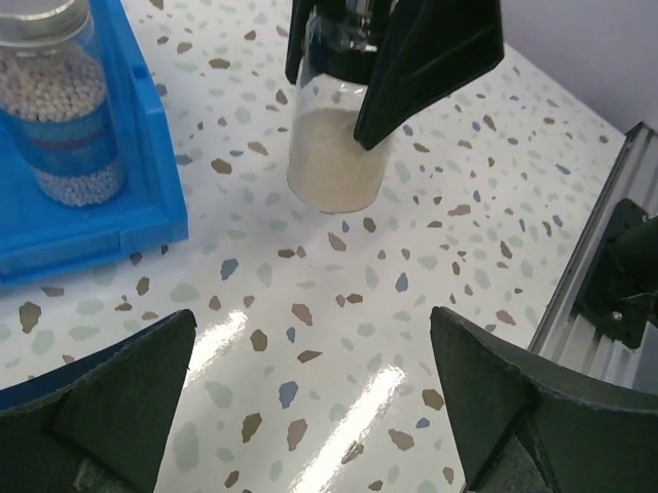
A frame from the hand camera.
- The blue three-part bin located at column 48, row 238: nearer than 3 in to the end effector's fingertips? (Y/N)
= N.
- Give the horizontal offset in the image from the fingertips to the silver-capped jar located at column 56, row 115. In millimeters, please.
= 143 left
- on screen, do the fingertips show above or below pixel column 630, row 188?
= Below.
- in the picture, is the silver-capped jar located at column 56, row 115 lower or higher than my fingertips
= Higher.
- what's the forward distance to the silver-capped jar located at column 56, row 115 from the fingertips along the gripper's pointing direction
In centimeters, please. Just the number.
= 11.9
